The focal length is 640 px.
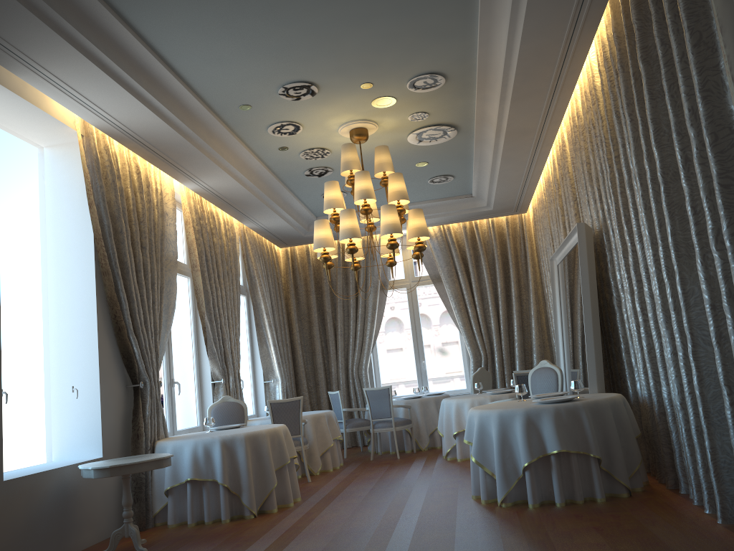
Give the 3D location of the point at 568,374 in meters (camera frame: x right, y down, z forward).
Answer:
(2.65, 1.30, 8.34)

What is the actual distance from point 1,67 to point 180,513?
4.49m

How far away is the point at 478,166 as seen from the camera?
9787 millimetres

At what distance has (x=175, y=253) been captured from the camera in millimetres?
8149

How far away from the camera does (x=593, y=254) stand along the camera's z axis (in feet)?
22.2

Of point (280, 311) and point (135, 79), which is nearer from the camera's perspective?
point (135, 79)

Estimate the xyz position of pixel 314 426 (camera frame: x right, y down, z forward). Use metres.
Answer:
(-0.75, 2.16, 9.10)

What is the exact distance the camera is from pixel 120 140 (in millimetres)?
6897

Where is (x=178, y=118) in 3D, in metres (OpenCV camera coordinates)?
(-1.97, -1.64, 6.64)

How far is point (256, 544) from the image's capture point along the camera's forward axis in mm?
5220

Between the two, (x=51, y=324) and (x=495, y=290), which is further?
(x=495, y=290)

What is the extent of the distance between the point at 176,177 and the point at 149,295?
180 centimetres

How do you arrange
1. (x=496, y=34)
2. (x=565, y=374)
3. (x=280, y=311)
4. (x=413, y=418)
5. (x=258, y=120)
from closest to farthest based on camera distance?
(x=496, y=34)
(x=258, y=120)
(x=565, y=374)
(x=413, y=418)
(x=280, y=311)

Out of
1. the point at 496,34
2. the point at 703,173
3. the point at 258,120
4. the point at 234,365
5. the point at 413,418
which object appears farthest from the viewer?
the point at 413,418

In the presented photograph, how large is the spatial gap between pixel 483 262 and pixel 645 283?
6.70m

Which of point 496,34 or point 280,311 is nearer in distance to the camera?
point 496,34

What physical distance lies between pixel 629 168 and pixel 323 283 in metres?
7.77

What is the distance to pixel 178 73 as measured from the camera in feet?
20.1

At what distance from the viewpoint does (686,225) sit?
15.1 ft

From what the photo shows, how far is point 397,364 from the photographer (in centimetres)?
1911

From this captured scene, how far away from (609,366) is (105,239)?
18.9 ft

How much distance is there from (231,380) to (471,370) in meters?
4.73

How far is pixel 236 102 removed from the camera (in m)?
6.88
